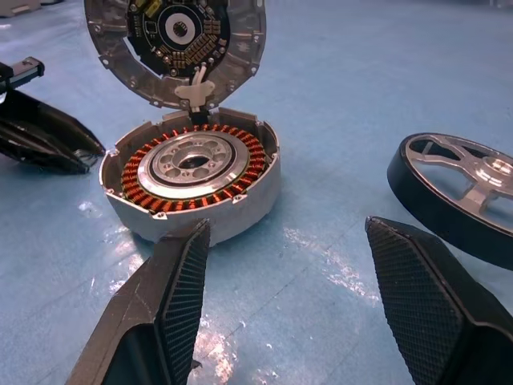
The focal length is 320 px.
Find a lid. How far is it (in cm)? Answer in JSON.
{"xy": [182, 54], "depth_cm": 18.5}
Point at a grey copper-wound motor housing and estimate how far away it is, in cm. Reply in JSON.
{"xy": [205, 162], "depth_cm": 17.6}
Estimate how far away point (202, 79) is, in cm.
19.4
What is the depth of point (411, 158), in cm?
14.8
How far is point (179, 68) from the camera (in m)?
0.192
